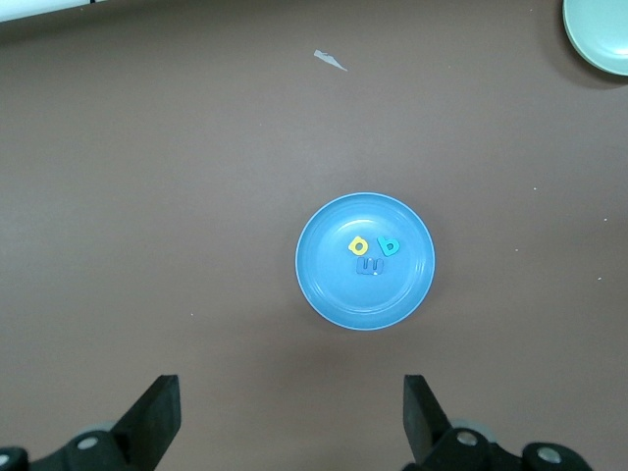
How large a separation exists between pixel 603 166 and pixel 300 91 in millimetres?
453

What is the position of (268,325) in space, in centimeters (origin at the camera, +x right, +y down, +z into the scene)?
(-7.3, 12.9, 57.4)

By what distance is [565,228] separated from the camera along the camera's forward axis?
0.553m

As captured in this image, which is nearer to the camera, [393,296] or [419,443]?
[419,443]

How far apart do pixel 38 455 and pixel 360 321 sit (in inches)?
21.66

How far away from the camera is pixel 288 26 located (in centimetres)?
54.9

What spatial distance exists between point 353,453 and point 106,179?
0.563 meters

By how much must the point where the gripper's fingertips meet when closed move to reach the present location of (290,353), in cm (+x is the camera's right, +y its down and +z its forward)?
(-2.9, 11.0, 41.1)

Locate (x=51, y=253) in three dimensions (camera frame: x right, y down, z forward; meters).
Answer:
(-0.407, 0.021, 0.578)

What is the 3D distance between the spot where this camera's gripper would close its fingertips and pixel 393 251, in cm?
41.0

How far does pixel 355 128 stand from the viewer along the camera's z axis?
0.554 metres

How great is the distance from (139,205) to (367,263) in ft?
1.152

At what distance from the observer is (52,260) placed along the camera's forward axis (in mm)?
578

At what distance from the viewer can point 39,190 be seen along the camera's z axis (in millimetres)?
573

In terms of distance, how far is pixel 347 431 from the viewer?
1.901 ft

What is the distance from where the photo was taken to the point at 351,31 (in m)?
0.547

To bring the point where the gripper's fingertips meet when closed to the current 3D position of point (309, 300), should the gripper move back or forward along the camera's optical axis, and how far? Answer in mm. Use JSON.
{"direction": "forward", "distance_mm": 382}

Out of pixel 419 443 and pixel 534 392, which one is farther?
pixel 534 392

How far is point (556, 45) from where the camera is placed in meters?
0.538

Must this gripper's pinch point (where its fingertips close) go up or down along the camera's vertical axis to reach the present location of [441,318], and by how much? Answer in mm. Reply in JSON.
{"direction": "down", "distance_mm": 55}

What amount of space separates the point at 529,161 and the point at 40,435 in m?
0.856

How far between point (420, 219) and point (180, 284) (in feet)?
1.203

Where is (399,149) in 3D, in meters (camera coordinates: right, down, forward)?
(0.121, -0.132, 0.554)

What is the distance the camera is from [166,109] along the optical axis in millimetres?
560
